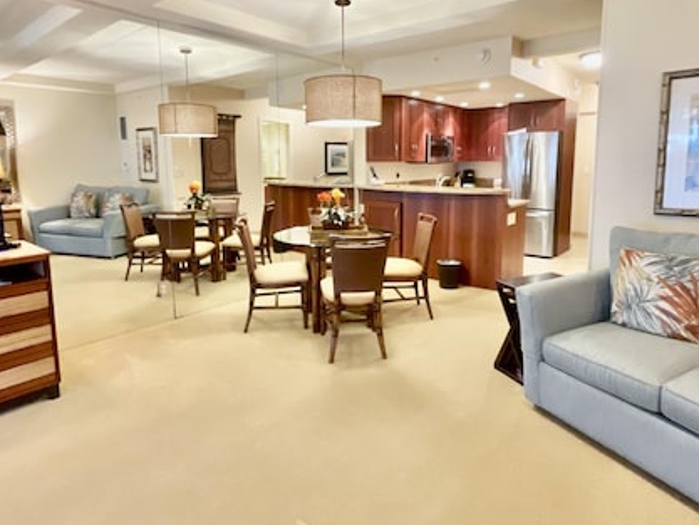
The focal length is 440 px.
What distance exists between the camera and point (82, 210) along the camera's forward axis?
347cm

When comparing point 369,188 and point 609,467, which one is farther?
point 369,188

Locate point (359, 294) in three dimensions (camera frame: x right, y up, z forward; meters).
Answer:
(0.08, -0.21, 3.20)

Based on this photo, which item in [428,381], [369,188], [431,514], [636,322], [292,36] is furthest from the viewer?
[369,188]

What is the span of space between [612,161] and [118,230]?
3.93m

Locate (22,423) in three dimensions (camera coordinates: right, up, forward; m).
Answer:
(-1.75, -0.85, 2.53)

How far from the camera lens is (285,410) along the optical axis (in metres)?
2.59

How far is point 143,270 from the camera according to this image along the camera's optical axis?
434 cm

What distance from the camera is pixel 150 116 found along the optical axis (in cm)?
362

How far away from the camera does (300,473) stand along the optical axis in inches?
82.8

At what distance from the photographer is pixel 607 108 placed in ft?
9.48

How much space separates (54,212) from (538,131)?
18.9 ft

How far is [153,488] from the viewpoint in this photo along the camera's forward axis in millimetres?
2041

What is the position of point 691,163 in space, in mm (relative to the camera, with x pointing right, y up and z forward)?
(2099, 615, 2599)

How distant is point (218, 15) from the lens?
3704 millimetres

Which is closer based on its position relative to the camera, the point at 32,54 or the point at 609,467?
the point at 609,467

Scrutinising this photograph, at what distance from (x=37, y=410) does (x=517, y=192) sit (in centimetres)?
580

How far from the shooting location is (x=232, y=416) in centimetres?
254

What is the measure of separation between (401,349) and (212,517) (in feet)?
5.70

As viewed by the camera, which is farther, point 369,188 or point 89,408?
point 369,188

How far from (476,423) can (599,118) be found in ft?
7.21

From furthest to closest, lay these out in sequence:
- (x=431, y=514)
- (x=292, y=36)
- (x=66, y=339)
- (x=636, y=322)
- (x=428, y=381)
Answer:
(x=292, y=36) > (x=66, y=339) > (x=428, y=381) > (x=636, y=322) > (x=431, y=514)

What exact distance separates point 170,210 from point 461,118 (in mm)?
4989
